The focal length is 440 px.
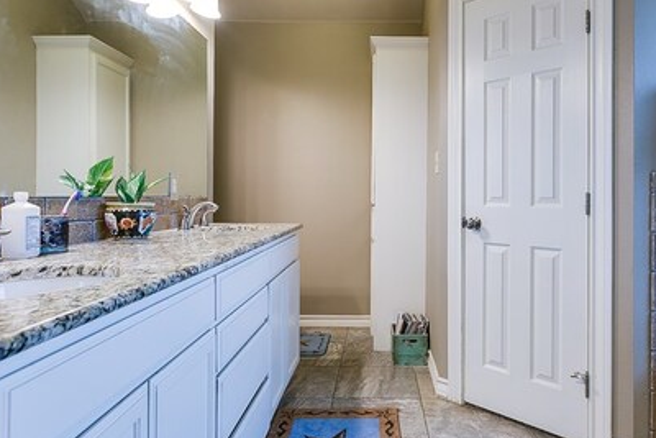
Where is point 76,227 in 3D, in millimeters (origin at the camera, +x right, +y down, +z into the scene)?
(-857, 21, 1655)

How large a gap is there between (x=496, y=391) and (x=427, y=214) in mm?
1093

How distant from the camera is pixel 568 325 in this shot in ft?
5.64

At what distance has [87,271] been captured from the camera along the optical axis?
44.7 inches

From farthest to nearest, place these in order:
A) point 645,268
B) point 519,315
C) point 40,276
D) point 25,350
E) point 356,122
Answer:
point 356,122 → point 519,315 → point 645,268 → point 40,276 → point 25,350

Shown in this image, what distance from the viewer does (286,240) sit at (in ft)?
7.12

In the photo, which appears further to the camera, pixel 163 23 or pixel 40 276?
pixel 163 23

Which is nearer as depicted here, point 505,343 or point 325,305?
point 505,343

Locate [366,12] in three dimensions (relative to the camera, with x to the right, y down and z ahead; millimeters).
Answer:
(303, -1572, 3255)

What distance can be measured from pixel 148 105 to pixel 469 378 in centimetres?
190

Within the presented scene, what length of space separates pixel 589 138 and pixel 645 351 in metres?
0.82

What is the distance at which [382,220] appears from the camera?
9.12ft

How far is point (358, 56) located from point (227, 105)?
1.08 m

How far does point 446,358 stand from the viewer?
2.19 m

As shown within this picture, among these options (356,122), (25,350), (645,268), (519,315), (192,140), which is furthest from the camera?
(356,122)

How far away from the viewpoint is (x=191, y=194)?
2435 millimetres

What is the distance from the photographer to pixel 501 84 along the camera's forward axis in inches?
73.9

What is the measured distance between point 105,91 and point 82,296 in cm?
114

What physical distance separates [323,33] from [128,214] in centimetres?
227

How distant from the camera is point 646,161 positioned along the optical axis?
148 centimetres

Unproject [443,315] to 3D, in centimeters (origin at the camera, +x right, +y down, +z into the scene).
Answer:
(60, 49, 224)

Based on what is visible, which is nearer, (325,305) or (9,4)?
(9,4)

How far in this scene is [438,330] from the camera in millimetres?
2317
